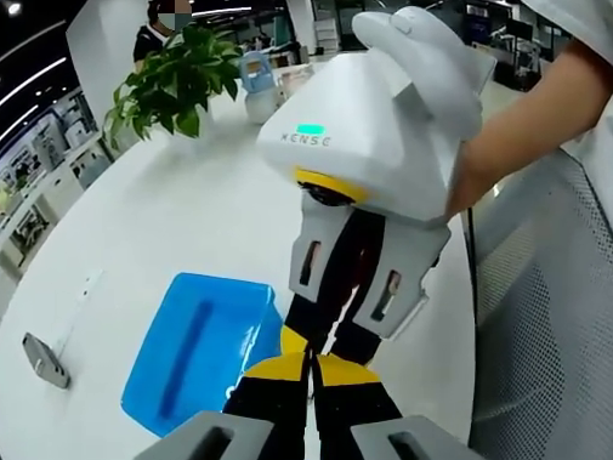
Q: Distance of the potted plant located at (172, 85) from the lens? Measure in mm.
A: 402
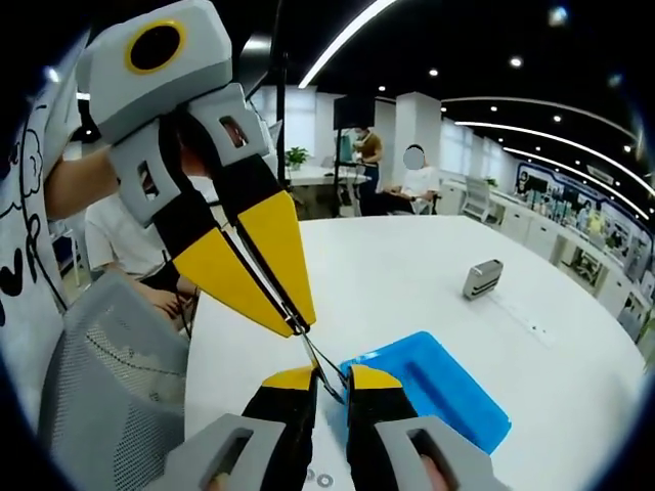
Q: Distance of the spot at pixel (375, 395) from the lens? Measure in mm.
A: 72
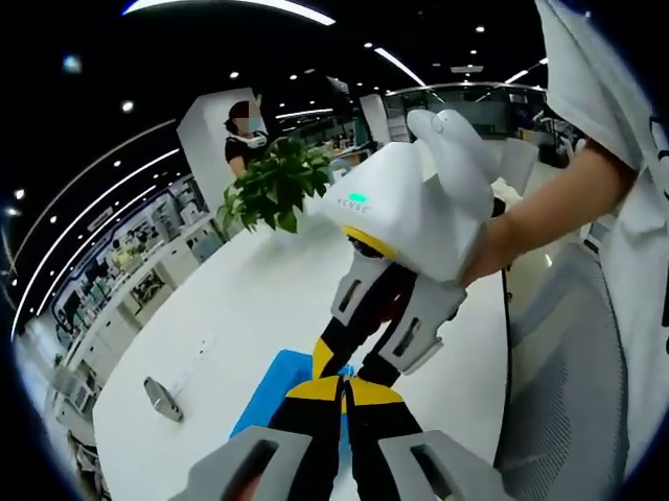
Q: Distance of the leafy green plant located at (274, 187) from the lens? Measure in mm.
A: 515
